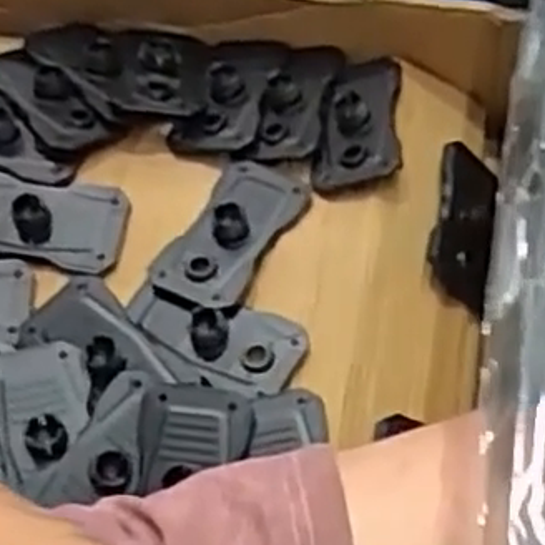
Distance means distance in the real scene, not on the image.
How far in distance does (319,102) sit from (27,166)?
0.193 meters

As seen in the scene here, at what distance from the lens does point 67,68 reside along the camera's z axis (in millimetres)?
756

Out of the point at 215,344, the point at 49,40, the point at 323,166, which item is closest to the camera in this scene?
the point at 215,344

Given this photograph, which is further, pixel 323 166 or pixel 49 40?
pixel 49 40

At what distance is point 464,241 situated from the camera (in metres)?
0.674

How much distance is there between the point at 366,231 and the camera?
0.675m

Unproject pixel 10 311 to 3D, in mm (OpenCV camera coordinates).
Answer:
(-155, 24, 664)

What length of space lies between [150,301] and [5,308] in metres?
0.087

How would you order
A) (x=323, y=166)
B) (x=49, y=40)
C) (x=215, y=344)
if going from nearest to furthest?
1. (x=215, y=344)
2. (x=323, y=166)
3. (x=49, y=40)

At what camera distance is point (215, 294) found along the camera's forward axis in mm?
651

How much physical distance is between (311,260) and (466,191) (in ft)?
0.367

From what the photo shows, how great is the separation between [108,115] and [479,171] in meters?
0.246

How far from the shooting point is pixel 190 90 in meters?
0.744

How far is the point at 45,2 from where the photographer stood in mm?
821

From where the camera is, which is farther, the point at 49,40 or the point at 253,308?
the point at 49,40

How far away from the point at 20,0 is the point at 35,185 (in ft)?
0.592

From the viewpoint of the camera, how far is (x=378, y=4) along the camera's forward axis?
72.7 centimetres

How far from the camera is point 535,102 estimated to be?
1.254 ft

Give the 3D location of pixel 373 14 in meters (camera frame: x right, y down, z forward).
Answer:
(0.067, -0.171, 0.734)

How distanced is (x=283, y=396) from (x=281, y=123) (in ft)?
0.683

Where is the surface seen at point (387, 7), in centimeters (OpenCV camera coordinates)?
(7.7, -17.3, 72.7)

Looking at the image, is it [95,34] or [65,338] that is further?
[95,34]

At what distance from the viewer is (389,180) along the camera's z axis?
0.682m
